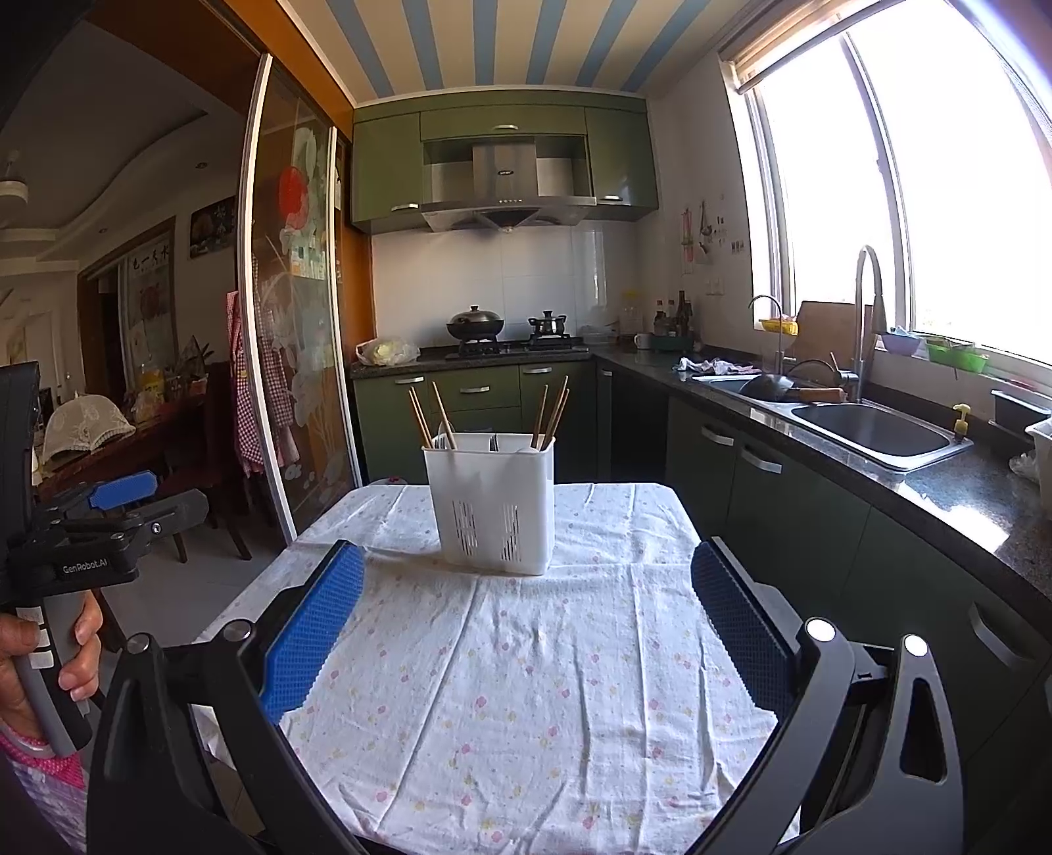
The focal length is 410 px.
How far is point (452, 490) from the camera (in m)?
0.452
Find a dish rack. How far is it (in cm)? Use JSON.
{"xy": [494, 500], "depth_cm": 44.1}
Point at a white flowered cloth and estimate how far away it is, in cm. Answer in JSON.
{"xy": [575, 708], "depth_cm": 27.6}
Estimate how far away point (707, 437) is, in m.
0.968
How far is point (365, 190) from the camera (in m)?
1.834
